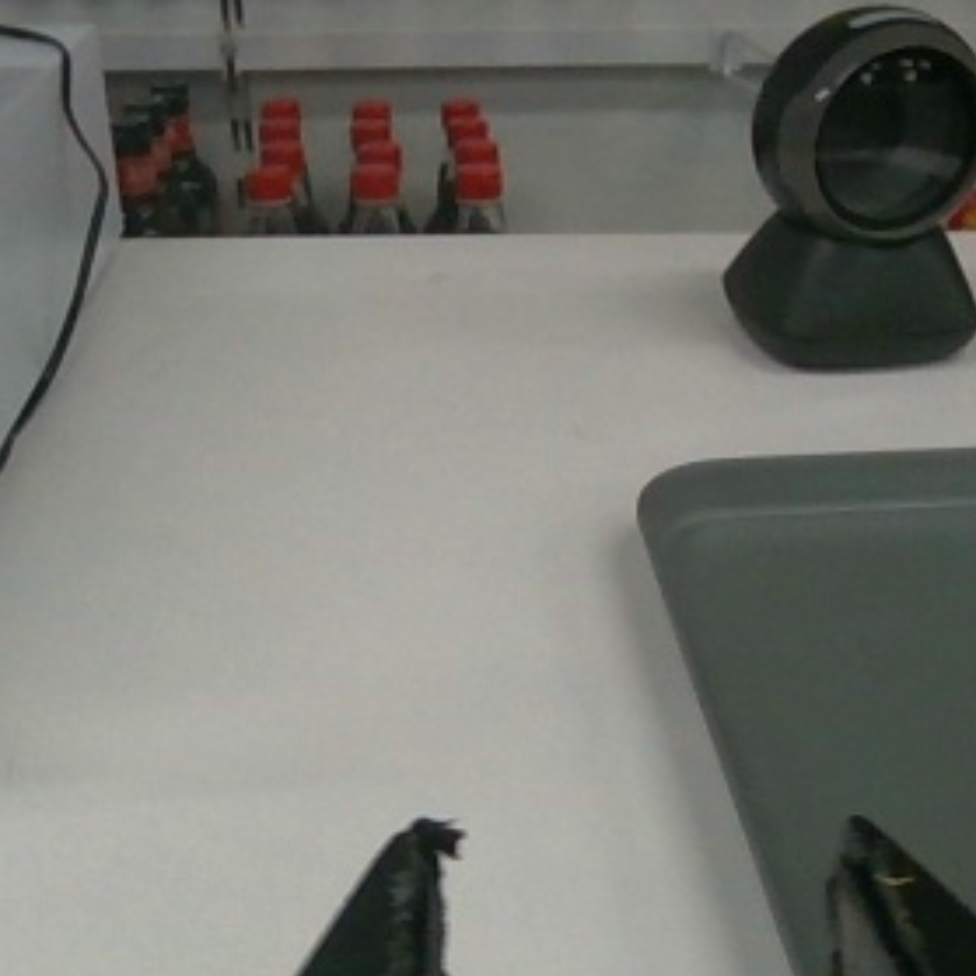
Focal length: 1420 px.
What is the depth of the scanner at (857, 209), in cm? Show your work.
Actual size ≈ 14.0 cm
Edge pixels: (846, 368), (873, 9)
Size in the image = sqrt((873 - 846)^2 + (368 - 9)^2) = 360 px
Depth = focal length * actual size / size in the image = 1420 * 14.0 / 360 = 55.2 cm
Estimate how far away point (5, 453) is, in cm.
51.5
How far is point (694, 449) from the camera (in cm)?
52.5
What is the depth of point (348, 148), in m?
1.178
